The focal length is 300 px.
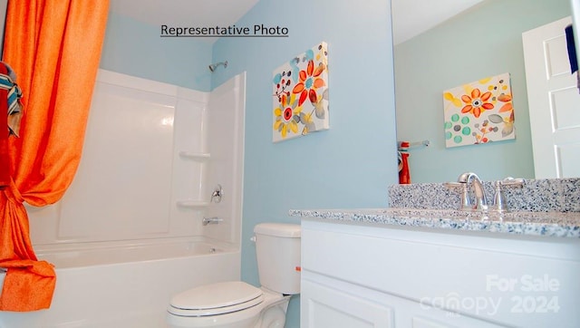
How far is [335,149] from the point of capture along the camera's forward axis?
5.17ft

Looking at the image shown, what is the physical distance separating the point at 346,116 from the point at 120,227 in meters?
2.02

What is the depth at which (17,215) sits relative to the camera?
152 cm

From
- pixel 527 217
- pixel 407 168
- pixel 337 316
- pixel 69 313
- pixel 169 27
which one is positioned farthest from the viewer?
pixel 169 27

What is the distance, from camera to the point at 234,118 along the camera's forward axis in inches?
97.3

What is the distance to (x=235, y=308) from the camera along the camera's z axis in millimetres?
1331

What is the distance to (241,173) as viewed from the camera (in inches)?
92.7

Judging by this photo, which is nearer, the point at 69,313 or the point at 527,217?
the point at 527,217

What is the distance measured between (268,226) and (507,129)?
3.71ft

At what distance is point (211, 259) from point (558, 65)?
213cm

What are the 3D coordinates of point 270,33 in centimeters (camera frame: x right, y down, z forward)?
(-14, -97, 220)

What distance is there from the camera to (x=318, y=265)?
1.00 m

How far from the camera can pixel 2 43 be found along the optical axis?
200 cm

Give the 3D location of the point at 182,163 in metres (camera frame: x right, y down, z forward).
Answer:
(-1.01, 0.00, 2.78)

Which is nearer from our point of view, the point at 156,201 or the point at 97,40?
the point at 97,40

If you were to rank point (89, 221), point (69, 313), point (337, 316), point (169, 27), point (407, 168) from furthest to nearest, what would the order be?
1. point (169, 27)
2. point (89, 221)
3. point (69, 313)
4. point (407, 168)
5. point (337, 316)

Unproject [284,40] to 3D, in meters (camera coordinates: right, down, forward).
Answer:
(-0.04, -0.86, 2.05)

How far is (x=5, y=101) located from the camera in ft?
4.74

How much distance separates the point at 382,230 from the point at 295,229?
2.35ft

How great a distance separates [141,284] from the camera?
6.12 ft

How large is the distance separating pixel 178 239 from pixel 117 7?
2040mm

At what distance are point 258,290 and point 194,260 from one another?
792 millimetres
